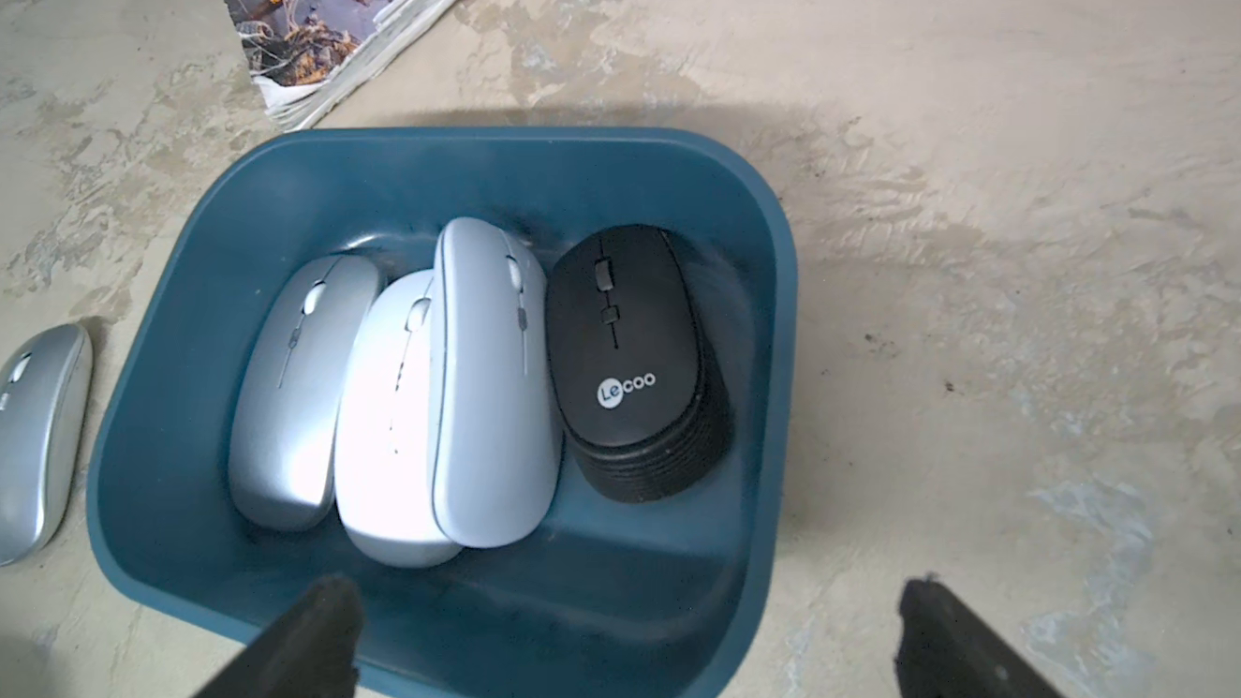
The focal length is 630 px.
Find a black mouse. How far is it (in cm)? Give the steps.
Pixel: (627, 359)
Opposite edges: (591, 235), (672, 495)
Apparent span = sqrt((672 - 591)^2 + (495 - 235)^2) = 272 px
Physical span ≈ 9.7 cm
Depth = focal length * physical span / apparent span = 630 * 9.7 / 272 = 22.5 cm
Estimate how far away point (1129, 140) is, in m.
0.228
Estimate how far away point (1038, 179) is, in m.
0.233
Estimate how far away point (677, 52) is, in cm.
30.3
